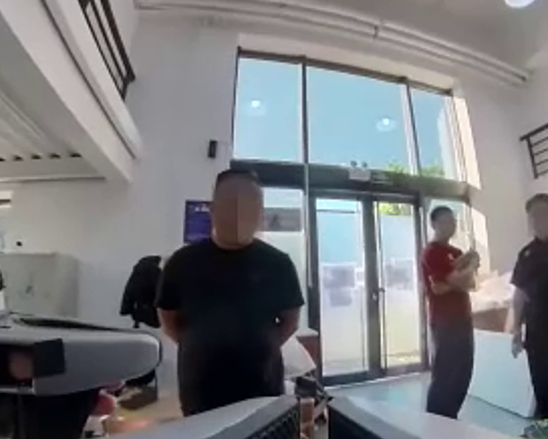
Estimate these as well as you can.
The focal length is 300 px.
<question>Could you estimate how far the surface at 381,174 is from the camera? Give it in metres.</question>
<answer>3.66 m.</answer>
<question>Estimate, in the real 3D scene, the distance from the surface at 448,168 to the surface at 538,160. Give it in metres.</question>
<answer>The distance is about 1.62 m.</answer>
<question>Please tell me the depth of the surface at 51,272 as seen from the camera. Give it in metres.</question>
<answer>Its depth is about 2.29 m.</answer>
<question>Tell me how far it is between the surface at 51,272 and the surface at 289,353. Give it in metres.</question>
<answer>2.07 m</answer>
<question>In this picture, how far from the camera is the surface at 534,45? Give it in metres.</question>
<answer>Depth: 3.51 m.</answer>
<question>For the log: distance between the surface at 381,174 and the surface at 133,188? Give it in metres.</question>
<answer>Close to 2.84 m.</answer>
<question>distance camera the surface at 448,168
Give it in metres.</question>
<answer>About 4.00 m from the camera.</answer>
